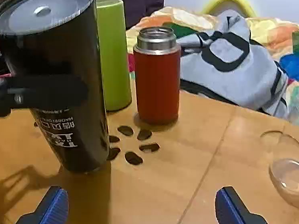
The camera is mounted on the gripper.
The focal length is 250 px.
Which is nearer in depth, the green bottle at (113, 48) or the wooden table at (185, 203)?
the wooden table
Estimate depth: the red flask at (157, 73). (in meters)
around 0.301 meters
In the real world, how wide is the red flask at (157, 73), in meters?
around 0.058 meters
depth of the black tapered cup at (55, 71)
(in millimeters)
around 133 millimeters
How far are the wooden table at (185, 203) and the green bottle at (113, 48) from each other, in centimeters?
around 22.1 centimeters
